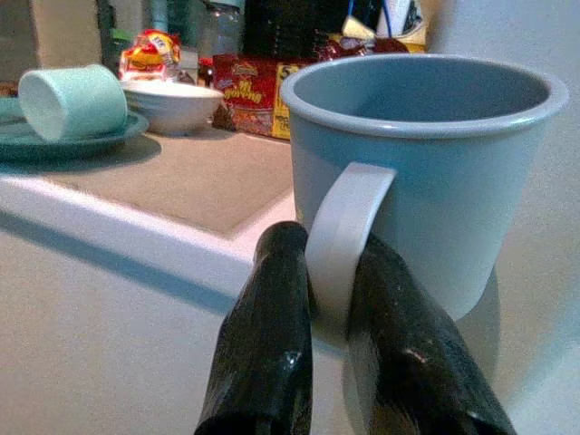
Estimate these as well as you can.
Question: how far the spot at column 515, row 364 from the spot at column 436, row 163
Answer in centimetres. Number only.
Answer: 16.8

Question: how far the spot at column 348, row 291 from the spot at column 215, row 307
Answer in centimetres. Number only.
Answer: 21.9

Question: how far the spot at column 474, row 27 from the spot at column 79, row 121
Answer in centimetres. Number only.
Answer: 38.1

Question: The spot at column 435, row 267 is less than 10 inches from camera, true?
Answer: Yes

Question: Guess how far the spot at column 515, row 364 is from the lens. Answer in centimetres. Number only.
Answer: 19.8

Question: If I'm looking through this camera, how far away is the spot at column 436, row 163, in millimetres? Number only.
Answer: 89

